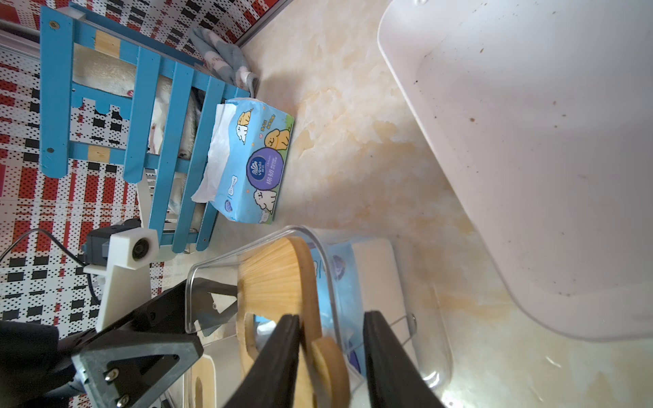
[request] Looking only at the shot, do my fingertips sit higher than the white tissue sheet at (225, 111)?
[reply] No.
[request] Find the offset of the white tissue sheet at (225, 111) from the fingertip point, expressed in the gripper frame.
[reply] Left: 14.0 centimeters, up: 5.2 centimeters and forward: 25.6 centimeters.
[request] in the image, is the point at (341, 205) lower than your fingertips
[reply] No.
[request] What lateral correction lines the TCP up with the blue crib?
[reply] Left: 25.7 centimeters.
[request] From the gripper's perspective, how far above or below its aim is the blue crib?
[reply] Up: 13.1 centimeters.
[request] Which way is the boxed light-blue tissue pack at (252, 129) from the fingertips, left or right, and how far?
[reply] Left: 8.9 centimeters.
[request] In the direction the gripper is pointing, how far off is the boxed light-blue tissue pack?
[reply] About 20.4 centimeters.
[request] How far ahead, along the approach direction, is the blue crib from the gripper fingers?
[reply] About 22.0 centimeters.
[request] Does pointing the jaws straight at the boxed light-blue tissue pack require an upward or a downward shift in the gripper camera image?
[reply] Up.
